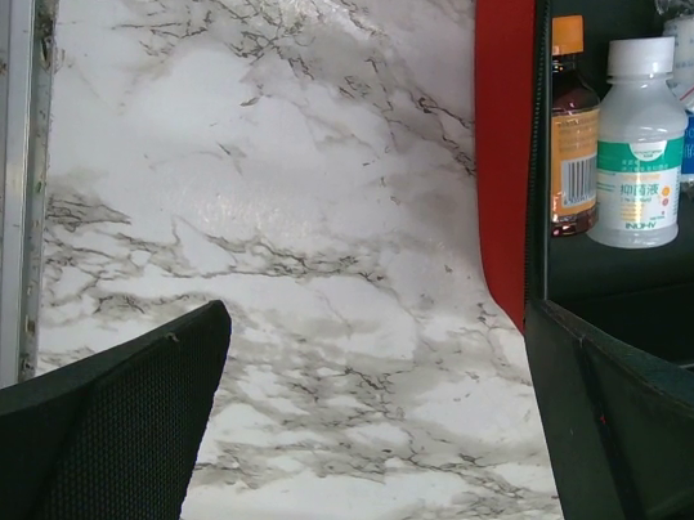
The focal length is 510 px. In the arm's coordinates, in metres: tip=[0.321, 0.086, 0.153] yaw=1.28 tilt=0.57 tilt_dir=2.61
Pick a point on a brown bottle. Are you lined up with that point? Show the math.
Brown bottle: at (574, 103)
Where the gripper would land: (348, 202)
Gap right in the image ≈ 0.100 m
Gap up in the image ≈ 0.055 m
Image right, in the arm's axes = (cos(yaw), sin(yaw)) = (cos(1.28), sin(1.28)) = (0.287, 0.958)
Image up, in the arm's axes = (-sin(yaw), cos(yaw)) = (-0.958, 0.287)
Move = gap right × image right + gap up × image up = 0.100 × (0.287, 0.958) + 0.055 × (-0.958, 0.287) = (-0.024, 0.112) m
Target = tip + move = (0.321, 0.086) + (-0.024, 0.112) = (0.297, 0.198) m
Length of the move = √((-0.024)² + 0.112²) = 0.115 m
Lined up (within 0.02 m)? 0.115 ≥ 0.02, so no
